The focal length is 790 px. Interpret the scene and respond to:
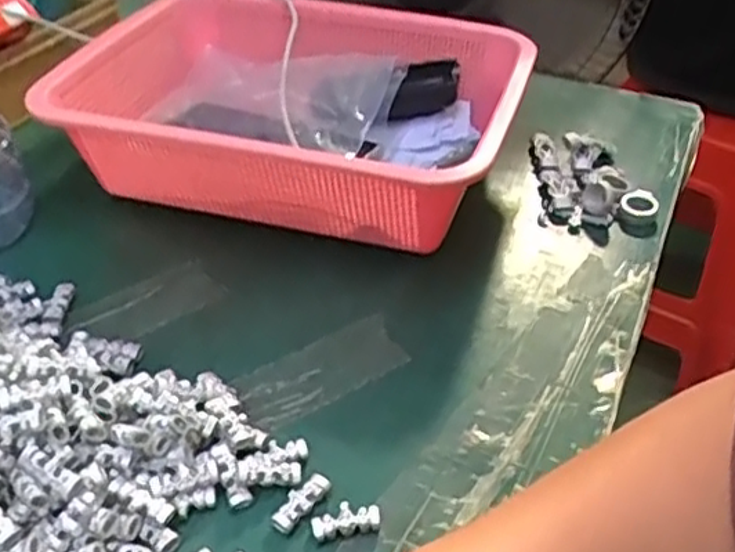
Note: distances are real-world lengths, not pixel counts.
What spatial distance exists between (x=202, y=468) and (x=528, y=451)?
0.156 meters

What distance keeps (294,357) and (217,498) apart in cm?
9.7

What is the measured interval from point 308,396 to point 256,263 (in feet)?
0.374

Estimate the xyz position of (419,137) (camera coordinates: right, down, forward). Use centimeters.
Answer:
(3.8, -9.9, 56.8)

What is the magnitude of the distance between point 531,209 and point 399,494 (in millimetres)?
248

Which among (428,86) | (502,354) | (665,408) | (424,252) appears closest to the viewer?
(665,408)

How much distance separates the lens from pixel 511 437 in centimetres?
39.6

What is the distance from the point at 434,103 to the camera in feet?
1.959

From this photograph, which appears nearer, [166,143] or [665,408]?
[665,408]

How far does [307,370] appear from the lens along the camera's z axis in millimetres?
435

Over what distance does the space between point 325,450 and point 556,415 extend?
120 mm

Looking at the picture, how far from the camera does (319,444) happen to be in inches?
15.36

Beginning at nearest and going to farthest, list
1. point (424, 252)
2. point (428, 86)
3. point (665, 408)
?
point (665, 408) < point (424, 252) < point (428, 86)

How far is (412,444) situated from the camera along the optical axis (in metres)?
0.393

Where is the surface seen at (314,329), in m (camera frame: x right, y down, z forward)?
(-0.030, 0.031, 0.458)

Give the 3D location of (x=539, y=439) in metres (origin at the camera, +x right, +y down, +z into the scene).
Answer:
(0.086, 0.082, 0.392)

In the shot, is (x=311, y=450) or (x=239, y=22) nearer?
(x=311, y=450)

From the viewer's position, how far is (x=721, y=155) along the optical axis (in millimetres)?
1090

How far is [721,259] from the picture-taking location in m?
1.331

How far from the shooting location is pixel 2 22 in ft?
1.912

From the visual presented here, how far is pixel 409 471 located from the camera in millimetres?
381

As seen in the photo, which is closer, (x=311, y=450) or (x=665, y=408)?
(x=665, y=408)

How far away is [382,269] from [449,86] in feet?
0.533
